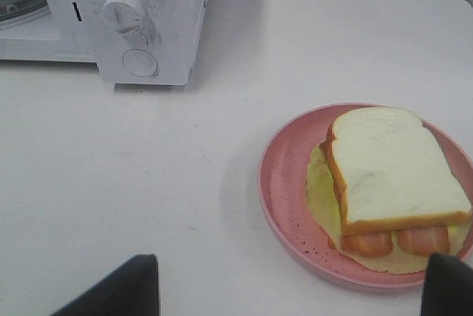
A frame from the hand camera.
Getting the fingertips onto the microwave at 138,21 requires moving 0.137 meters to the left, 0.048 meters up and 0.355 meters forward.
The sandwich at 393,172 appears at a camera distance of 0.396 meters.
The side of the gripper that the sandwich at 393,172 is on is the right.
